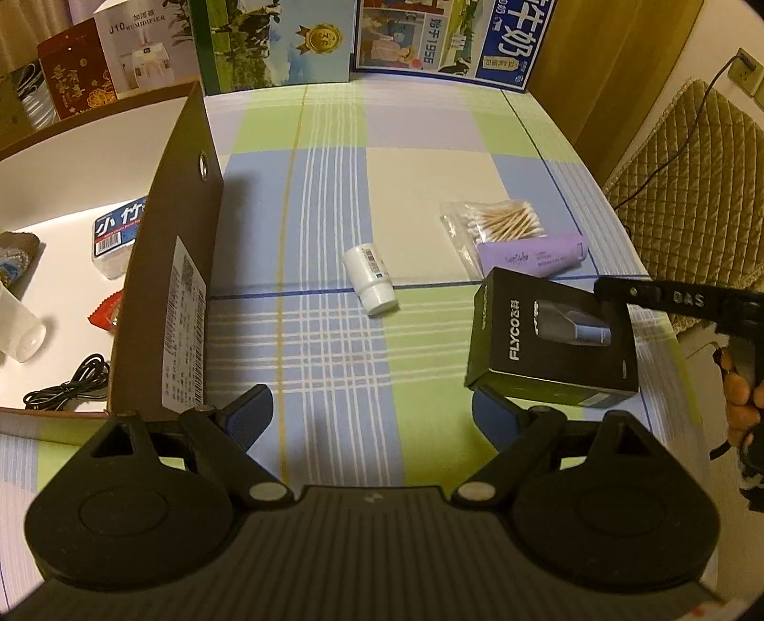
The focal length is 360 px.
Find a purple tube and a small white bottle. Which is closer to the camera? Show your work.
Purple tube: at (539, 257), depth ≈ 27.6 cm
Small white bottle: at (367, 273), depth ≈ 25.0 cm
Compare the depths: 25.0 < 27.6
Closer to the camera: small white bottle
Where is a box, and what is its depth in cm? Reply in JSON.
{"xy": [547, 341], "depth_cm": 21.4}
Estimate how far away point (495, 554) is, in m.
0.043
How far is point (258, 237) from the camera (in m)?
0.286
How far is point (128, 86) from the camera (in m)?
0.332
